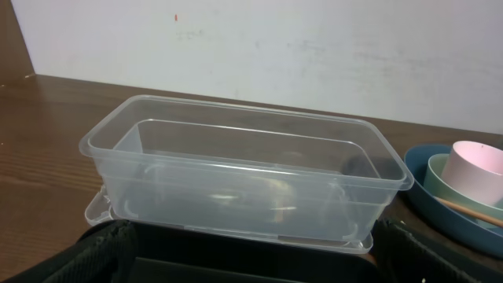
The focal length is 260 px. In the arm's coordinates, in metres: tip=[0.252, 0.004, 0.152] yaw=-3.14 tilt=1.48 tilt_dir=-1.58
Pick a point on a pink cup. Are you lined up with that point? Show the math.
Pink cup: pixel (472, 173)
Where the gripper would land, going straight down: below the picture
Error right in the picture ≈ 0.277 m
Error up in the picture ≈ 0.177 m
Picture right, in the arm's axes = (cos(yaw), sin(yaw)) = (cos(-3.14), sin(-3.14)) = (-1.000, -0.002)
Picture up, in the arm's axes = (-sin(yaw), cos(yaw)) = (0.002, -1.000)
Move = error right * picture right + error up * picture up = 0.277 * (-1.000, -0.002) + 0.177 * (0.002, -1.000) = (-0.277, -0.178) m
Goal = tip + move = (0.252, 0.004) + (-0.277, -0.178) = (-0.025, -0.174) m
Length of the move = sqrt((-0.277)^2 + (-0.178)^2) = 0.329 m
Lined up (within 0.02 m)? 0.329 >= 0.02, so no
